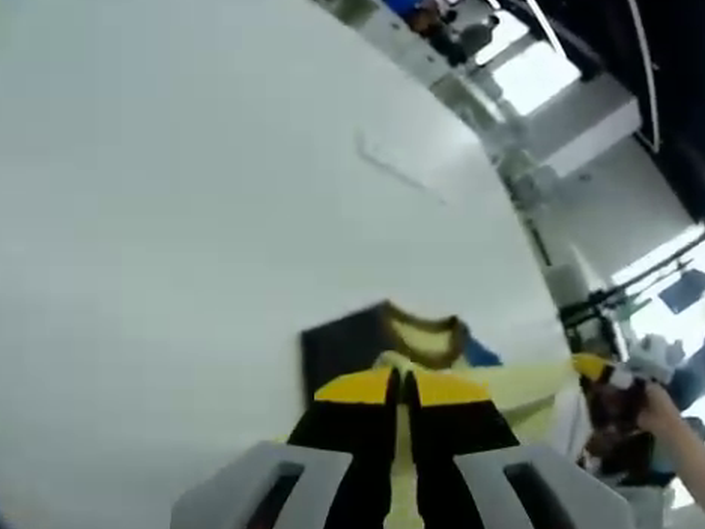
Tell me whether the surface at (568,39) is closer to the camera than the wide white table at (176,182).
no
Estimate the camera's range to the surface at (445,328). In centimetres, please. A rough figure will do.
approximately 37 cm
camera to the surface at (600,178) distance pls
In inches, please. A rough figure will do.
approximately 149 in
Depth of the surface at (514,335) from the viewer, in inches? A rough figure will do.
approximately 20 in
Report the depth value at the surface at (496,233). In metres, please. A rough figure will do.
approximately 0.71 m
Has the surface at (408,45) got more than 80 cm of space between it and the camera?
yes
